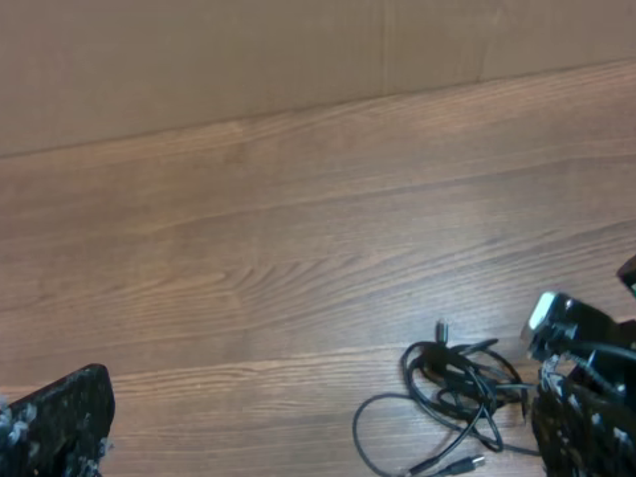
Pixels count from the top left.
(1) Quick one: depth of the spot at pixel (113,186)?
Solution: 67.8 cm.
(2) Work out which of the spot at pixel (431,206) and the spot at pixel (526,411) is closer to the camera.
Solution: The spot at pixel (526,411).
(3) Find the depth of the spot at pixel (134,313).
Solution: 58.9 cm.
